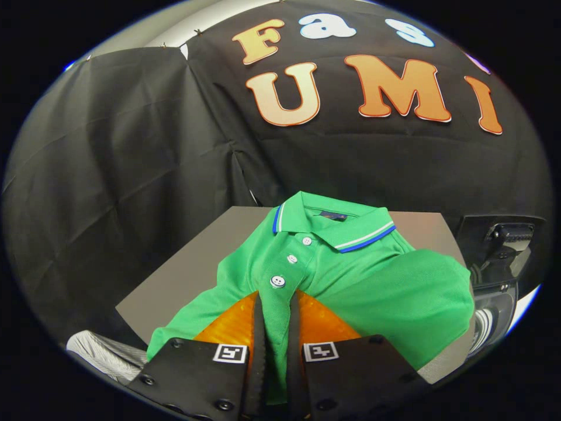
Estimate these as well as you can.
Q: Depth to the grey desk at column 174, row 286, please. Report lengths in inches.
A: 8.3
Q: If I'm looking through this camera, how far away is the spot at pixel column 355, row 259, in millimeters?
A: 178
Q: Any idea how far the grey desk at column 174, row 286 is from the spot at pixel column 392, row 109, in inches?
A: 32.9
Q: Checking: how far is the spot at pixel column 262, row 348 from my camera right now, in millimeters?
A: 68
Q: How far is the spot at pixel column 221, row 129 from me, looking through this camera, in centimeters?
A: 86.6
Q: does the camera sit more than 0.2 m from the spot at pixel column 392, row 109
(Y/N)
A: Y
